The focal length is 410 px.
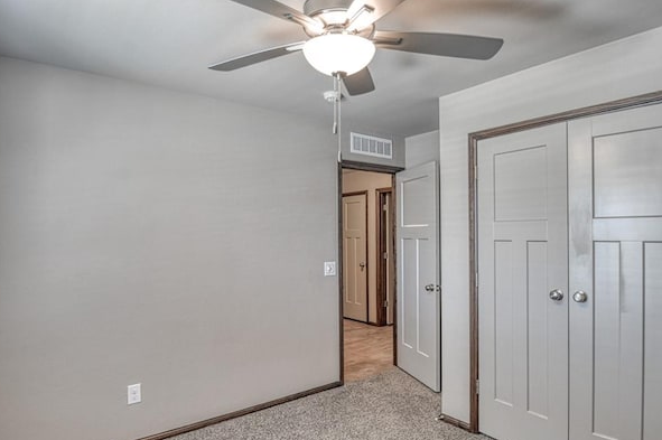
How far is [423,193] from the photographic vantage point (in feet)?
11.7

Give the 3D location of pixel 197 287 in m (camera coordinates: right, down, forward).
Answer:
(-0.92, 0.47, 2.86)

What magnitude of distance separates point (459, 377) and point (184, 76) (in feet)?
8.91

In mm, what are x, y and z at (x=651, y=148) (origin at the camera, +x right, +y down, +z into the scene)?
(1594, -357, 1985)

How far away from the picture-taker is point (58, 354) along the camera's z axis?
2.38 meters

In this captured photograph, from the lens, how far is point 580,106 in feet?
7.33

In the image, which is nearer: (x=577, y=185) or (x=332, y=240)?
(x=577, y=185)

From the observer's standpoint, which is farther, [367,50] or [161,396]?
[161,396]

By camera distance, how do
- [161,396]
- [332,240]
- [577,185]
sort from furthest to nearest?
1. [332,240]
2. [161,396]
3. [577,185]

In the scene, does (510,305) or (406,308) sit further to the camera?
(406,308)

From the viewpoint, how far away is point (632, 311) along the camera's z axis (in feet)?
6.72

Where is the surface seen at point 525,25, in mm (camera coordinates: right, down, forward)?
(916, -915, 1888)

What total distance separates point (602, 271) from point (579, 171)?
1.82 feet

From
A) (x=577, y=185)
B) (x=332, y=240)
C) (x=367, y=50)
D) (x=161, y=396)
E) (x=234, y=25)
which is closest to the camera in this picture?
(x=367, y=50)

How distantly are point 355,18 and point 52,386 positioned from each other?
2.53 m

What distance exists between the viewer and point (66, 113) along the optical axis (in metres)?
2.43

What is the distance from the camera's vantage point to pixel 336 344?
11.7 ft

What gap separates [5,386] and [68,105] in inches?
62.9

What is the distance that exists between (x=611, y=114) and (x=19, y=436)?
364cm

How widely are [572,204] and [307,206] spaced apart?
195cm

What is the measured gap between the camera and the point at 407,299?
12.8ft

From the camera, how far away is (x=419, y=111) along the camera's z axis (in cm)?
325

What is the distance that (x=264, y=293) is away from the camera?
125 inches
